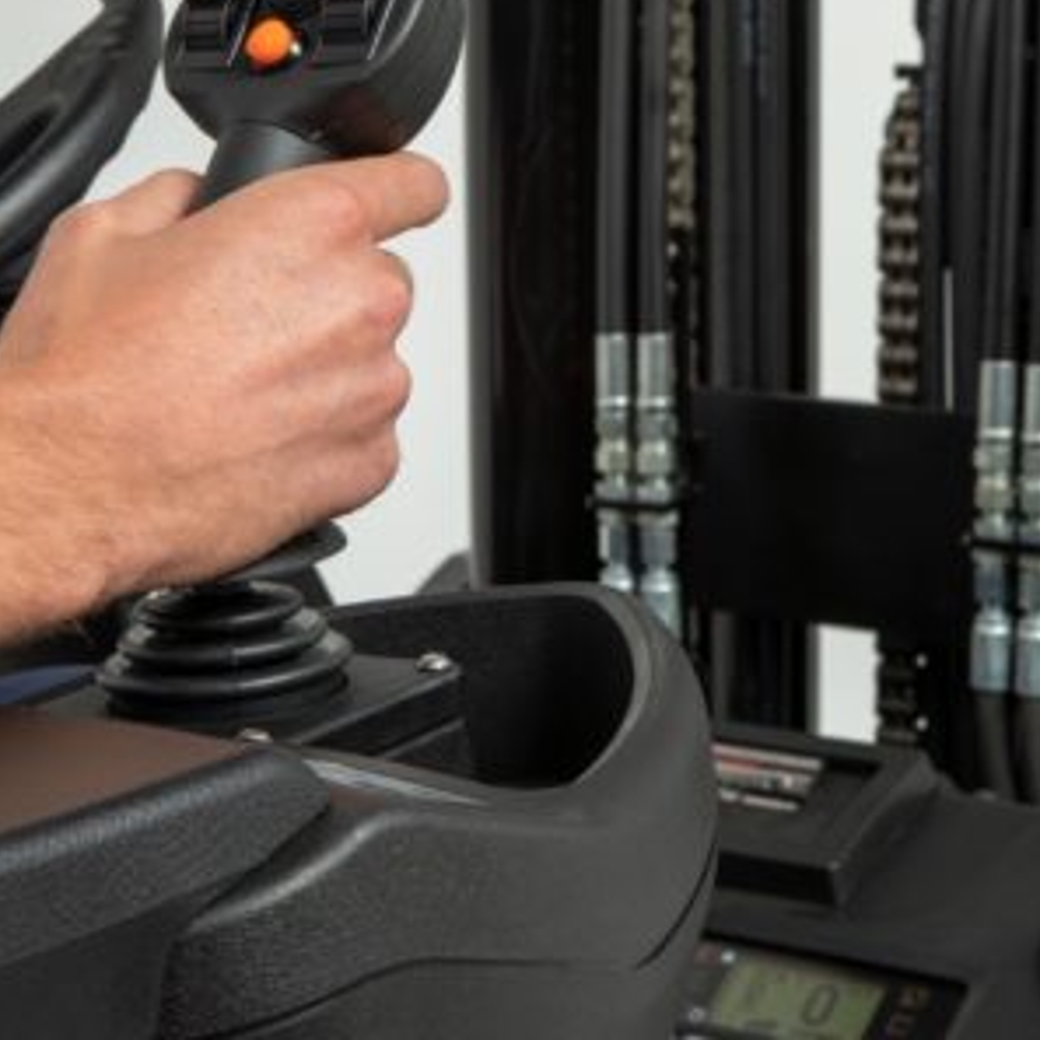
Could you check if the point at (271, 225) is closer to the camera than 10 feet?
yes
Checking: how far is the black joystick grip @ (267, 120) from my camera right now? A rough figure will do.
Around 4 feet.
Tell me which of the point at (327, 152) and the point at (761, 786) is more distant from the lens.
The point at (761, 786), it's more distant.
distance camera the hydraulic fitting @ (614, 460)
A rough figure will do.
The camera is 6 feet from the hydraulic fitting @ (614, 460).
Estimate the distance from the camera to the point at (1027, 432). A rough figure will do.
Somewhere near 5 feet.
